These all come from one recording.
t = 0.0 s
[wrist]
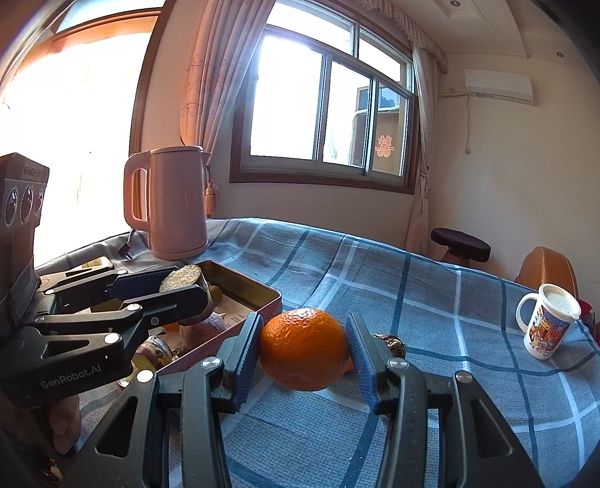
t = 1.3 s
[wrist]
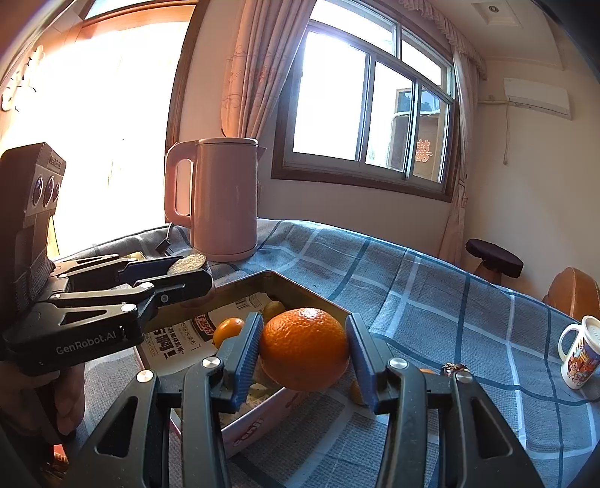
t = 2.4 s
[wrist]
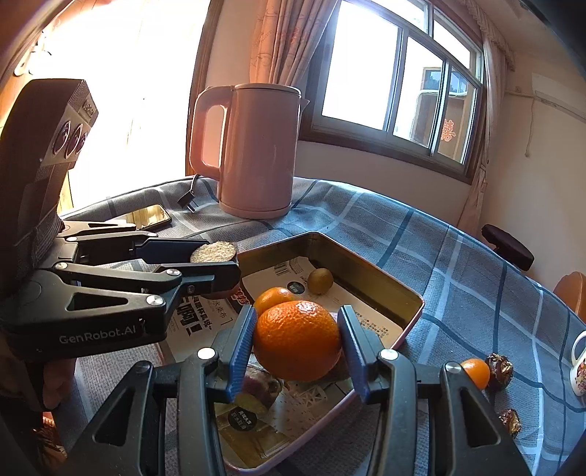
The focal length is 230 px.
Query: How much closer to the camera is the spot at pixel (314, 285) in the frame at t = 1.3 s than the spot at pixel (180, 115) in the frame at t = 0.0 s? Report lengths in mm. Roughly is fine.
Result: 472 mm
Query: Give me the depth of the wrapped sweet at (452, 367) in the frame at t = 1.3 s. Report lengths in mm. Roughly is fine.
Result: approx. 189 mm
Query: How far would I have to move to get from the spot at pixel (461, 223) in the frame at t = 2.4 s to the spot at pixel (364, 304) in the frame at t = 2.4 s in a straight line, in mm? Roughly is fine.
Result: approx. 2310 mm
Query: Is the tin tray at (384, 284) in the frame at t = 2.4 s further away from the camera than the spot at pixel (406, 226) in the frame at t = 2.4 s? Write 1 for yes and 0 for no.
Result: 0
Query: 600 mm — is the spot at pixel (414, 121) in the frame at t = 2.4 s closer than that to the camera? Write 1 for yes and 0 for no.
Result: 0
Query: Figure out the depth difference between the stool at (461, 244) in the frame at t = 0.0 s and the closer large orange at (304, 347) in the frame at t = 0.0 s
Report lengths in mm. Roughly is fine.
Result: approx. 1499 mm
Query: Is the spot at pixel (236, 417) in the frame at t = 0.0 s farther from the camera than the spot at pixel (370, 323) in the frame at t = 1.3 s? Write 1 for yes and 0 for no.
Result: 0
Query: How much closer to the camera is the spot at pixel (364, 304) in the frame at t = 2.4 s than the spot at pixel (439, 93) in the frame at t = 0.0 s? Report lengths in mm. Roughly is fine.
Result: 1507 mm
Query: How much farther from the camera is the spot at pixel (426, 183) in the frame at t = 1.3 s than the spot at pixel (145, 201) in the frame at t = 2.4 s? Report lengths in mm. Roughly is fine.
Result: 1439 mm
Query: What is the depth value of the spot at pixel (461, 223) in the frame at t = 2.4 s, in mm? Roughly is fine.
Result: approx. 1834 mm
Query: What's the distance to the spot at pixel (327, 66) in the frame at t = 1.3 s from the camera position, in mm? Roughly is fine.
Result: approx. 1055 mm
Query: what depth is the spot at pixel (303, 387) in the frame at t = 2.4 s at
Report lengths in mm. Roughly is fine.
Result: approx. 145 mm
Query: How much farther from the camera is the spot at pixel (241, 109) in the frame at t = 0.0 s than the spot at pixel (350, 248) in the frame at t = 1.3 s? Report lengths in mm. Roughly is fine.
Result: 584 mm
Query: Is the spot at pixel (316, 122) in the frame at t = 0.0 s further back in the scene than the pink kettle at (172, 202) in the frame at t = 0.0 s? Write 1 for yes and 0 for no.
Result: 1
